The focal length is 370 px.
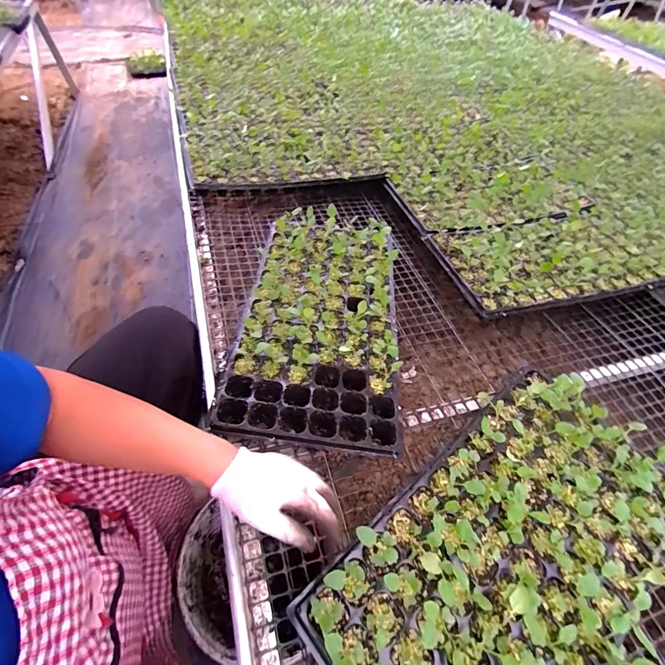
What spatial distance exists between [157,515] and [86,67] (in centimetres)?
209.6

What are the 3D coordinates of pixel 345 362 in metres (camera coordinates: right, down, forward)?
(0.020, 0.049, 0.597)

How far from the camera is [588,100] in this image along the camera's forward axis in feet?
4.633

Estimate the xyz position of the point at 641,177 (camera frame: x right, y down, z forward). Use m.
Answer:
(0.904, -0.454, 1.106)

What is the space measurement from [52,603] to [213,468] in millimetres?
155

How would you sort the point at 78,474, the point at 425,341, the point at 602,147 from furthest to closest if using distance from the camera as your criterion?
the point at 602,147
the point at 425,341
the point at 78,474

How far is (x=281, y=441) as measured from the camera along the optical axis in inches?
19.56

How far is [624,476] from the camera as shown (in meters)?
0.518

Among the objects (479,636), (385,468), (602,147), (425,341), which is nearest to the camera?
(479,636)

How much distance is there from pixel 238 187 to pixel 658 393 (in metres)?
0.959

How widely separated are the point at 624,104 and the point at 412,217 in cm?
113.3

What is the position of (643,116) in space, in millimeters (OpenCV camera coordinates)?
(1101, -767, 1342)

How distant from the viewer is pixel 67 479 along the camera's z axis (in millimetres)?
448

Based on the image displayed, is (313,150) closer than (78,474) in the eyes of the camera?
No

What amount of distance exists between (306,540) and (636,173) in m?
1.377

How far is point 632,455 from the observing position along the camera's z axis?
53.2cm

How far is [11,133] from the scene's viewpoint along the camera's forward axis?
4.615ft

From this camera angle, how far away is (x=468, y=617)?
0.406m

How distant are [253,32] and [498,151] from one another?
110.7 cm

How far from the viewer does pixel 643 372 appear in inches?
28.06

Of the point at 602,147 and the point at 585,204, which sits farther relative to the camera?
the point at 602,147

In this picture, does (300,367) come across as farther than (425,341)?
No

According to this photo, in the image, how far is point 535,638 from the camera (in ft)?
1.320
